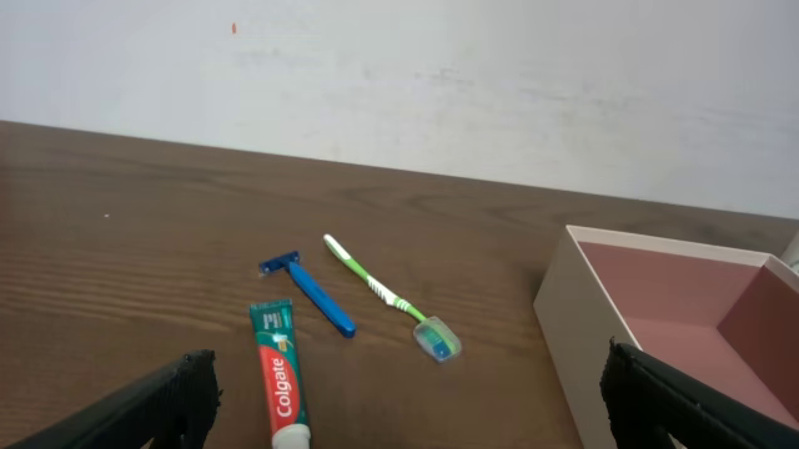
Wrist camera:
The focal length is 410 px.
1. Relative to the gripper in the camera image, which side does the toothpaste tube occupy, right or left?
A) left
B) right
A
2. Would turning the camera right swing it away from or toward the toothpaste tube?
A) away from
B) toward
A
